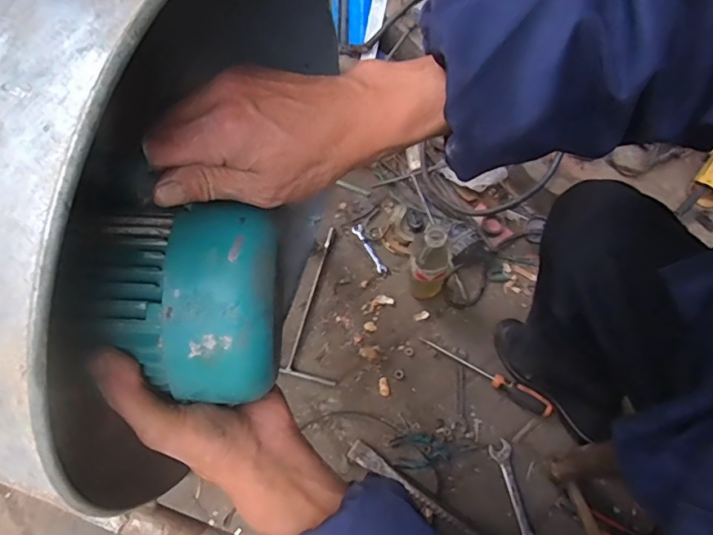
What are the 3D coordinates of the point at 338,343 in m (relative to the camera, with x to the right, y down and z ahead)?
(-0.033, 0.142, 0.980)

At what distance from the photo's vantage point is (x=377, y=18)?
109.4 centimetres

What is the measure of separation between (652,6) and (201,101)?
242 millimetres

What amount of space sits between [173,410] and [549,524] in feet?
2.53

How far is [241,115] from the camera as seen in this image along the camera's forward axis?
0.28 meters

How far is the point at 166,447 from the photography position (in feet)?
1.04

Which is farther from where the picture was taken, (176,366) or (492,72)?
(176,366)

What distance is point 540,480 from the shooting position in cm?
88.2

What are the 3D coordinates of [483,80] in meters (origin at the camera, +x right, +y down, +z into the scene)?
(0.068, -0.100, 0.277)

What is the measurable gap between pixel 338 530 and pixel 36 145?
0.845 ft

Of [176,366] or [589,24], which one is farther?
[176,366]

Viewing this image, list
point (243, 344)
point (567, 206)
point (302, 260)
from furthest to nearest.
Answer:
1. point (302, 260)
2. point (567, 206)
3. point (243, 344)

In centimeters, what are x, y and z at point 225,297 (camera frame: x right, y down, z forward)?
(-7.4, 1.7, 29.7)

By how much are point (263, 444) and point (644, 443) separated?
0.40 m

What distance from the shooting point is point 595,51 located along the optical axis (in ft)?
0.92

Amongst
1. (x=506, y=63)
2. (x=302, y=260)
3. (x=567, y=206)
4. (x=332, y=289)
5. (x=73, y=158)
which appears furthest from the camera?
(x=332, y=289)

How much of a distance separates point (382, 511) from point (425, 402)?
0.63 meters

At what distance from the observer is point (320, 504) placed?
336 mm

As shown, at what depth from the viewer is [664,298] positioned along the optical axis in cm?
45.9

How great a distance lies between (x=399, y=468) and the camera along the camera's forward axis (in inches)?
34.93

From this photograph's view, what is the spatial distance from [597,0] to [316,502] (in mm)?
337

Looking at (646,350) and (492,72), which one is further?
(646,350)

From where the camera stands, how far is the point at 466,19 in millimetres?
288
